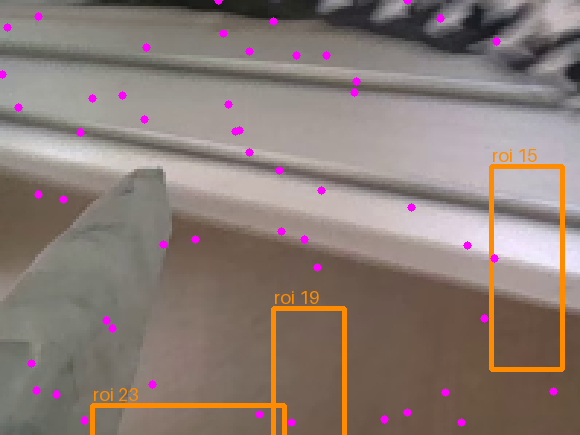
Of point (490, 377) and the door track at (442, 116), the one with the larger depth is point (490, 377).
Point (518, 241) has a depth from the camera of 28 cm.
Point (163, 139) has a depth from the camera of 40 cm.
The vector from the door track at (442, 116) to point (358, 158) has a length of 4 cm.
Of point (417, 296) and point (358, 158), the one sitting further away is point (417, 296).
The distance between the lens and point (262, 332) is 45 cm.
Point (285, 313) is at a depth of 44 cm.
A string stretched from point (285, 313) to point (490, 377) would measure 13 cm.
